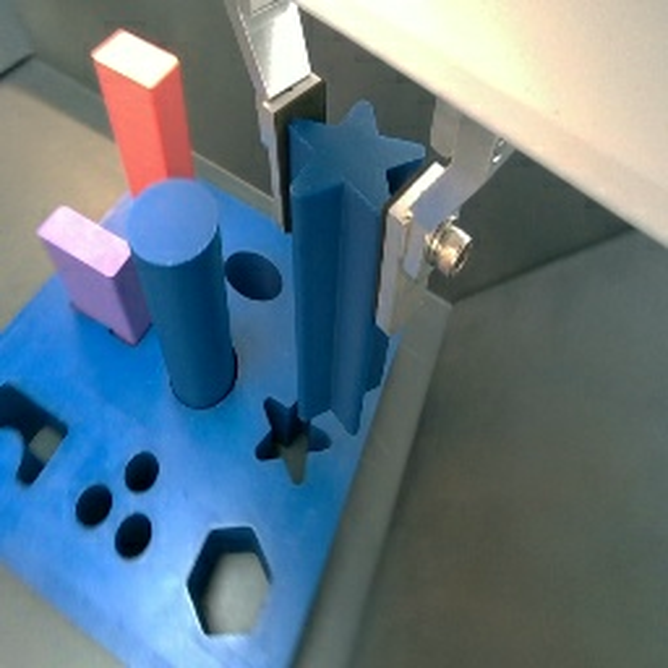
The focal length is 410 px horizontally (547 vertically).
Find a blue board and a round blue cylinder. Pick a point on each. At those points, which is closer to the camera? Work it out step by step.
Blue board: pixel (131, 567), depth: about 20.9 cm
Round blue cylinder: pixel (173, 225), depth: about 17.8 cm
Compare the depths: 17.8 < 20.9
Closer: round blue cylinder
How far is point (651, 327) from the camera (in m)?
0.228
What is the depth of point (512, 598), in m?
0.201
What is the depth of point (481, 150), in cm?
9.2
